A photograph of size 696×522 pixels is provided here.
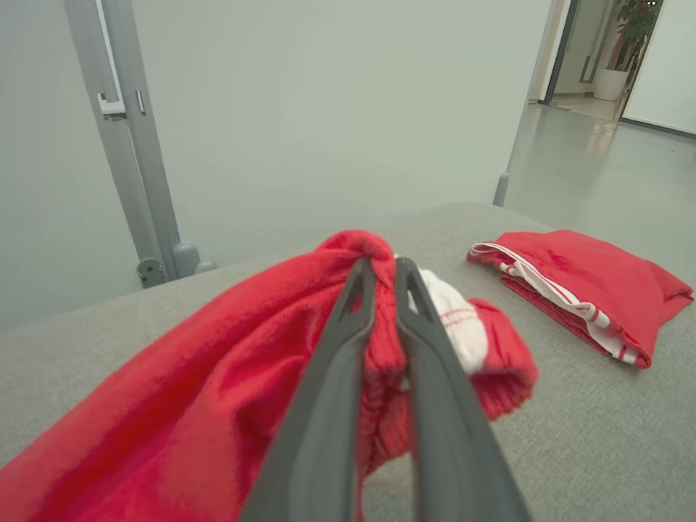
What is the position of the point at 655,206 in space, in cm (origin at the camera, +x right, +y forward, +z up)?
(159.0, 168.3, 28.2)

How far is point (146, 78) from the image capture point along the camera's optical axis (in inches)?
20.34

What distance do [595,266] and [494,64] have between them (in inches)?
29.22

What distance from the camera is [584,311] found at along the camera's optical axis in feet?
0.986

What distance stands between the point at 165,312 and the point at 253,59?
455 mm

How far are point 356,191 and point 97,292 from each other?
1.769 ft

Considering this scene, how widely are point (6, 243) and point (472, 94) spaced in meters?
0.981

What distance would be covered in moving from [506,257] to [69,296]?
0.660 metres

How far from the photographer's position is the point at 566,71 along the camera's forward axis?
344.0 cm

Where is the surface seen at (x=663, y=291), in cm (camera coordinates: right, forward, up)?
(35.1, 36.4, -3.5)

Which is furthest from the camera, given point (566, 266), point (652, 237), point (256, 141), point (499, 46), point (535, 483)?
point (652, 237)

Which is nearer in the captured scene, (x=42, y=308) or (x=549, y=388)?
(x=549, y=388)

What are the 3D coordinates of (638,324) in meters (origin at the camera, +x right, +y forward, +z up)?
(0.263, 0.300, -0.058)

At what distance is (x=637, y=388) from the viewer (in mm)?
272

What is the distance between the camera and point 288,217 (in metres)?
0.769

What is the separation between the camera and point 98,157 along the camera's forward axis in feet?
1.720

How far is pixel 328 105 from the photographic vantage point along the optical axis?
0.691 metres

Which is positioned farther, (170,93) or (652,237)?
(652,237)

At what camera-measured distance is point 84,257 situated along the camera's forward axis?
1.894 ft

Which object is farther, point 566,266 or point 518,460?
point 566,266

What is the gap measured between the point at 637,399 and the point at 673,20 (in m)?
3.902

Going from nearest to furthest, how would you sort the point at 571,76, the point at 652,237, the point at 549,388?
the point at 549,388 < the point at 652,237 < the point at 571,76

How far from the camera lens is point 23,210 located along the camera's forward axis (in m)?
0.504
